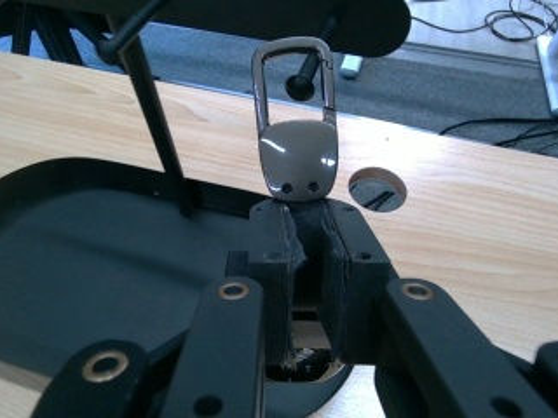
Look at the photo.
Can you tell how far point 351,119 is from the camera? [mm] Roughly 378 mm.
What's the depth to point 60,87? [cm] Approximately 40.1 cm.
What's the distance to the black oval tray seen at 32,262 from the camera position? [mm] Looks like 275 mm.
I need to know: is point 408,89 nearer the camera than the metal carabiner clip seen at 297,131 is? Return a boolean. false
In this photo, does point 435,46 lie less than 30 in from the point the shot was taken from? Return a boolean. false
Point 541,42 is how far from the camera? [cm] About 154.4 cm from the camera.
